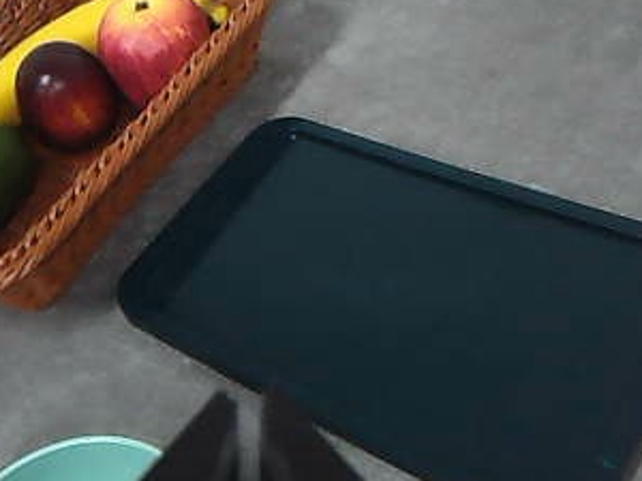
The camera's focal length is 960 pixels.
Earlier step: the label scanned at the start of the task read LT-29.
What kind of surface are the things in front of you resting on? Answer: They are resting on a mottled grey surface.
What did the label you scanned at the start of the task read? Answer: The label read LT-29.
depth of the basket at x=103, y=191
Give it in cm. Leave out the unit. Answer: 49.7
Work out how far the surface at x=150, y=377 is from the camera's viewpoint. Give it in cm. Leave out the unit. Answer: 48.1
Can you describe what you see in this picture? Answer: I see a dark tray, a woven basket holding fruit, and part of a teal round object at the bottom edge, with my blurry dark gripper in front.
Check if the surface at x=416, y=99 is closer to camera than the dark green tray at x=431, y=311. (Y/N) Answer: N
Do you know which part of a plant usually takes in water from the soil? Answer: The roots usually take in water from the soil.
